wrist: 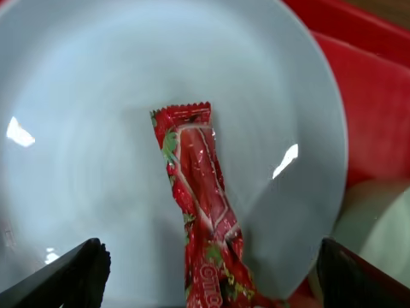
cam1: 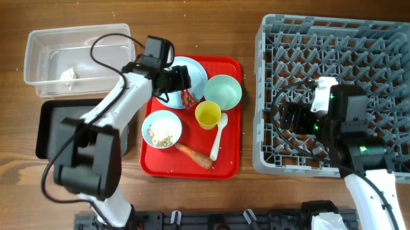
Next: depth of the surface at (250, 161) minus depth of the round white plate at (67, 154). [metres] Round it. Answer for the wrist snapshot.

0.03 m

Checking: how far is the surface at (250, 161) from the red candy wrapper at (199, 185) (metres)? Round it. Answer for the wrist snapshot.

0.04 m

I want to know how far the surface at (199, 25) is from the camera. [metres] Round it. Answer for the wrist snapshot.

0.14 m

